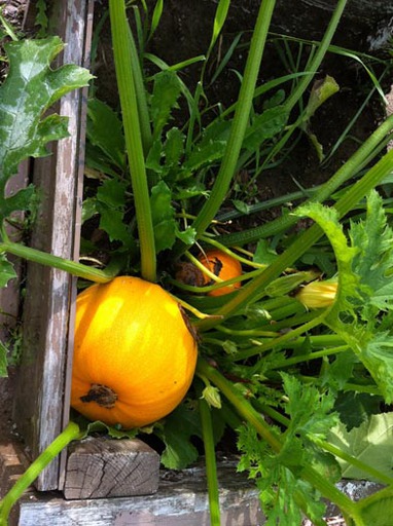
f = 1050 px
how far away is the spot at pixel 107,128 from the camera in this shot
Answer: 1.149 m
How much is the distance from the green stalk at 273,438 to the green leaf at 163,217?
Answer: 0.257 m
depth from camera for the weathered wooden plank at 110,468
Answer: 1.043 m
